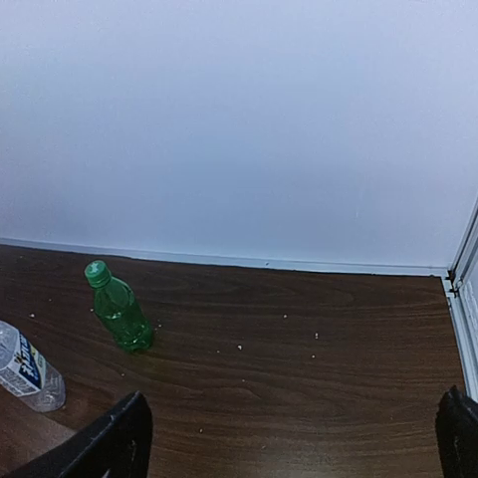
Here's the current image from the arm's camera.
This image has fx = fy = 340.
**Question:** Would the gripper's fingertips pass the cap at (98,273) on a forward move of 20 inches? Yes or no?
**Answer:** Yes.

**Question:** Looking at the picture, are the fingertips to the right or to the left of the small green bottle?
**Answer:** Right.

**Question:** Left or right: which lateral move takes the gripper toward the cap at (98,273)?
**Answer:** Left.

